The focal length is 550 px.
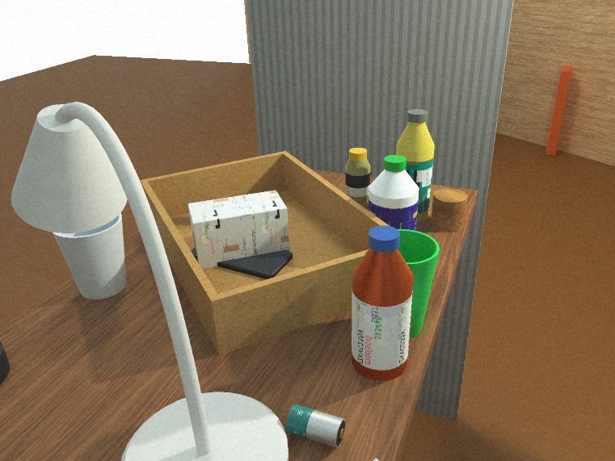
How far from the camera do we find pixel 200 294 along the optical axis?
0.639 meters

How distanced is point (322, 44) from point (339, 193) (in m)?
0.443

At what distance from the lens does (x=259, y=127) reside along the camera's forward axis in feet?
4.146

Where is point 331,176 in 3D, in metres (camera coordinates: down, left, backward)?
(-0.106, -0.047, -1.068)

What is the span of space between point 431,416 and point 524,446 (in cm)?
23.8

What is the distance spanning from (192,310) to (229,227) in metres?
0.128

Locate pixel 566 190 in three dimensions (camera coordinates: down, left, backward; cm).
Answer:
(-19.9, -127.1, -268.2)

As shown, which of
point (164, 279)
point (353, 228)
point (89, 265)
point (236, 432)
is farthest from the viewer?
point (353, 228)

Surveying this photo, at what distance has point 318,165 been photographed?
125.1cm

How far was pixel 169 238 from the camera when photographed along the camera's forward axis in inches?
29.55

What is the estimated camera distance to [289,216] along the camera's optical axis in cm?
91.5

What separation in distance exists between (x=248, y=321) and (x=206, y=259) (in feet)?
0.591

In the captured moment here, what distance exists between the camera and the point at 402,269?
0.532 metres

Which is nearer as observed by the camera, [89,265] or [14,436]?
[14,436]

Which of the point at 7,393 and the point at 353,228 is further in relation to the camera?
the point at 353,228

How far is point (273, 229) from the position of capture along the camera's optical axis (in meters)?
0.782

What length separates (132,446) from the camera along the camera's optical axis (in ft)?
1.616

